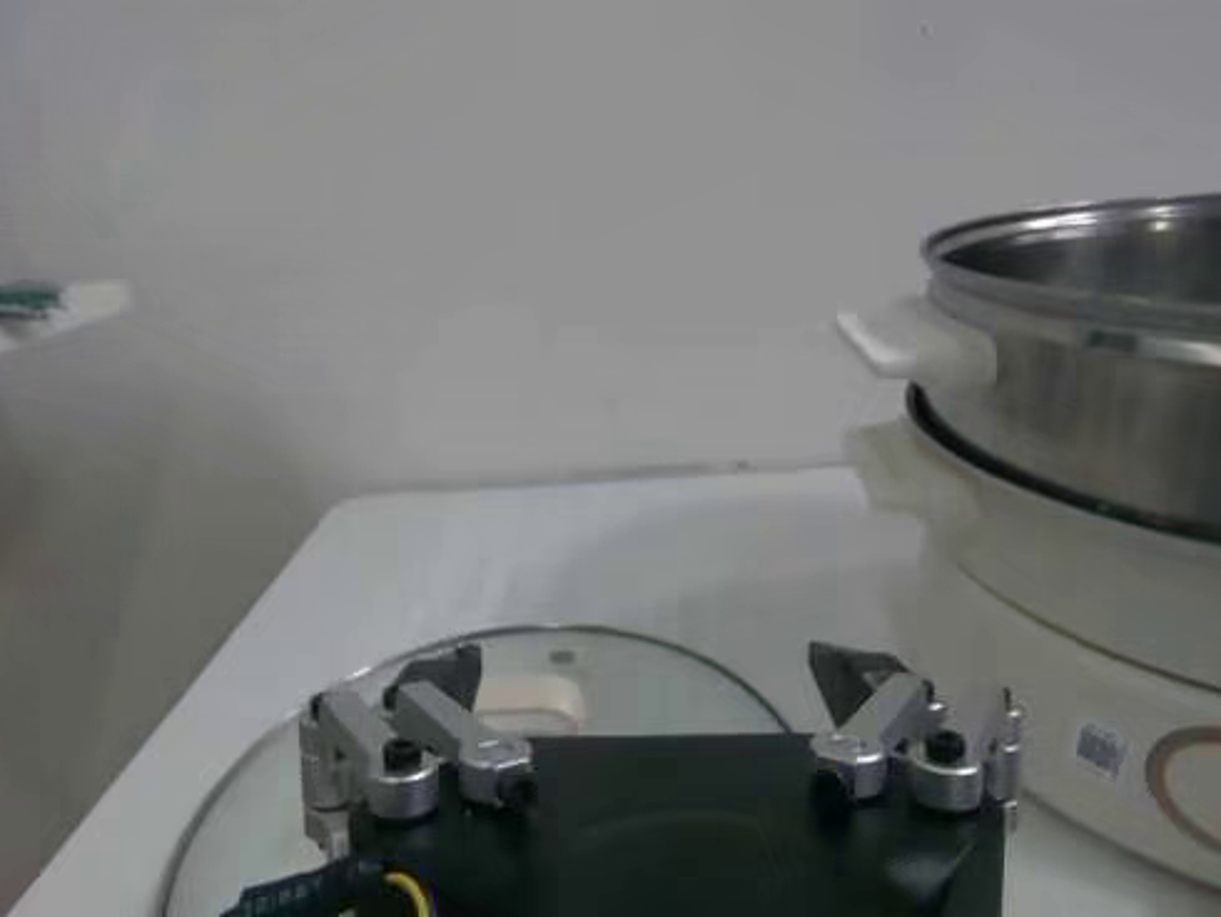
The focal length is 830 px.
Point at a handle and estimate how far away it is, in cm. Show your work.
Position in the image: (915, 345)
Endpoints: (848, 342), (992, 342)
Span in pixels = 992 - 848 = 144 px
Actual span ≈ 5.4 cm
Distance = focal length × actual span / span in pixels = 830 × 5.4 / 144 = 31.1 cm
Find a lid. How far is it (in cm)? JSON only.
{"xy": [674, 696], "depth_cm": 41.4}
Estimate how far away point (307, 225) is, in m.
0.64
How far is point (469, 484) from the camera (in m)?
0.72
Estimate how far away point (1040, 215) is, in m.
0.42
